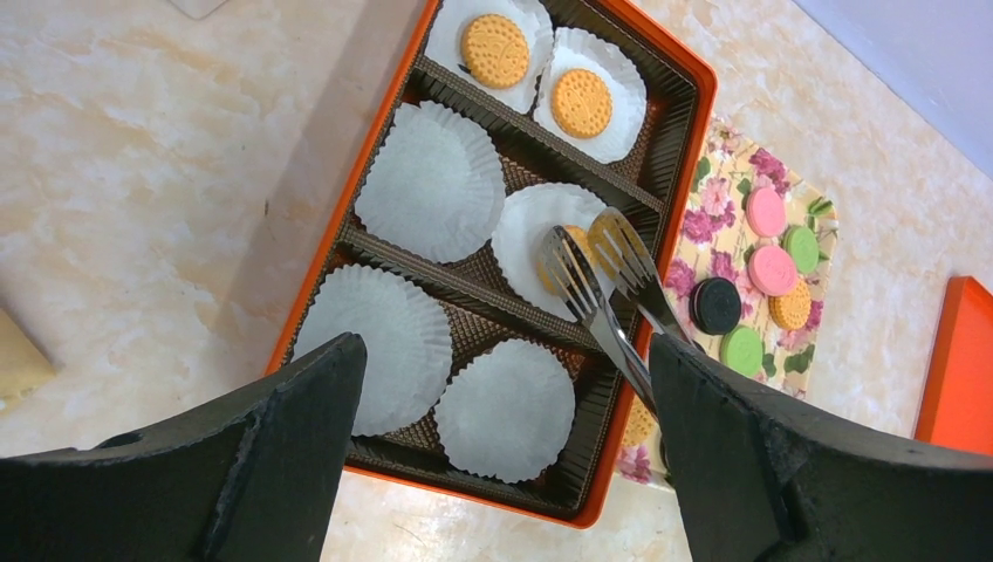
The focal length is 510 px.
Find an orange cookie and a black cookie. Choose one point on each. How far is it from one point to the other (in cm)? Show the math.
Orange cookie: pixel (581, 94), depth ≈ 36.0 cm
Black cookie: pixel (714, 301), depth ≈ 39.9 cm
Gap across the image ≈ 18.6 cm
Depth gap = 39.9 − 36.0 = 3.9 cm
Total distance = √(gap across the image² + depth gap²) = √(18.6² + 3.9²) = 19.0 cm
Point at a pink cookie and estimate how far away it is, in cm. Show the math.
Pixel: (771, 264)
Edge pixels: (761, 248), (784, 294)
Apparent size = √((784 − 761)² + (294 − 248)²) = 51 px
Actual size ≈ 4.4 cm
Depth = focal length × actual size / apparent size = 510 × 4.4 / 51 = 44.0 cm
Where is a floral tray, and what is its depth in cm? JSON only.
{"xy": [739, 169], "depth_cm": 44.2}
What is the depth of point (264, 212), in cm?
28.0
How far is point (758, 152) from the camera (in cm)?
43.9
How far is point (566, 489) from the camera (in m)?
0.314
